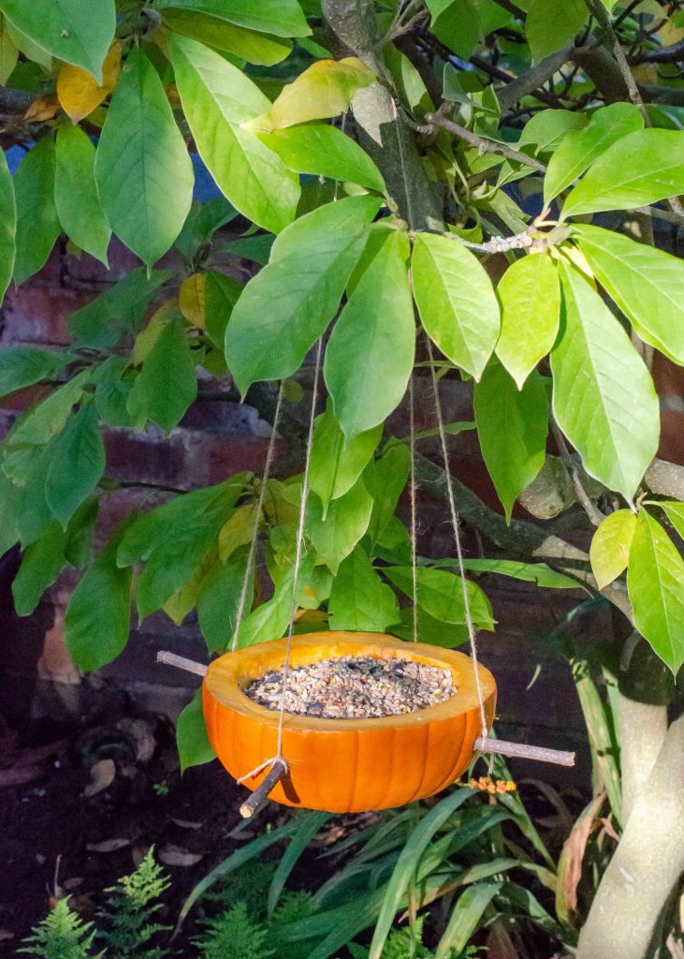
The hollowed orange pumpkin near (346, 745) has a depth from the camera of 93.5 cm.
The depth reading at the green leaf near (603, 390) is 85.1 cm.
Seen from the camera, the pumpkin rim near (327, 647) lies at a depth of 114.5 cm.
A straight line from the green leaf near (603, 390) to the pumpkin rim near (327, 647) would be 39.5 cm long.
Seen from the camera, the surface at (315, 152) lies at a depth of 88.8 cm.
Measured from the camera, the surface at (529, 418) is 102.1 cm away.
